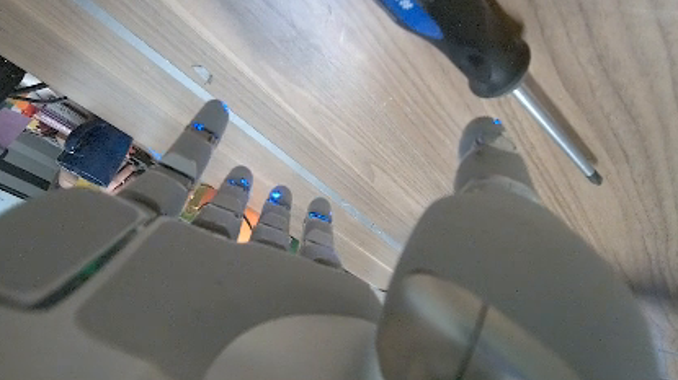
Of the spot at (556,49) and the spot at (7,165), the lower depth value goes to the spot at (556,49).
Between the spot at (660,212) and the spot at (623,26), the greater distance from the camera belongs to the spot at (660,212).
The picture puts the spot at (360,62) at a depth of 8.2 inches.
